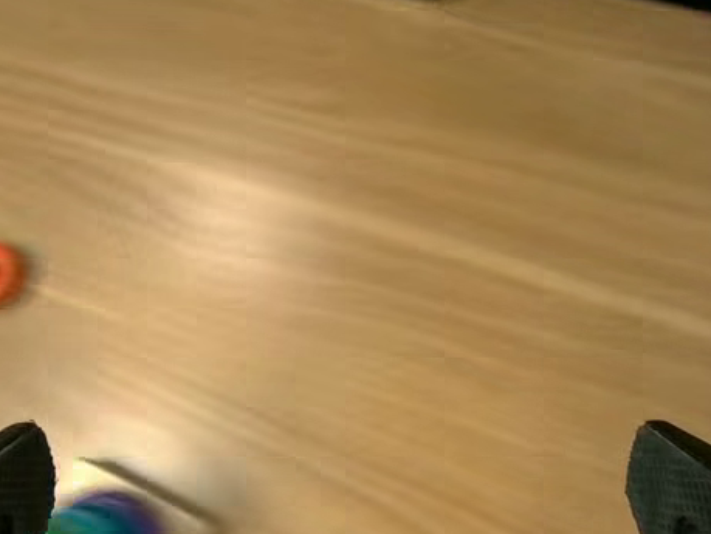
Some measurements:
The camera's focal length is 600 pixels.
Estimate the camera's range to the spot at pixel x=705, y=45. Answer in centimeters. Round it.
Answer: 42
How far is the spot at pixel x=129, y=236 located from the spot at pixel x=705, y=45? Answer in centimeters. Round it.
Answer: 42
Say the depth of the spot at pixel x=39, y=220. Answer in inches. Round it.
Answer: 16
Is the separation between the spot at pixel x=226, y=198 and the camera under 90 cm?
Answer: yep
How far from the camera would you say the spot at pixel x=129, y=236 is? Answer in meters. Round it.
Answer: 0.40
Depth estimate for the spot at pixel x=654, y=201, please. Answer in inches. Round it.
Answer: 15
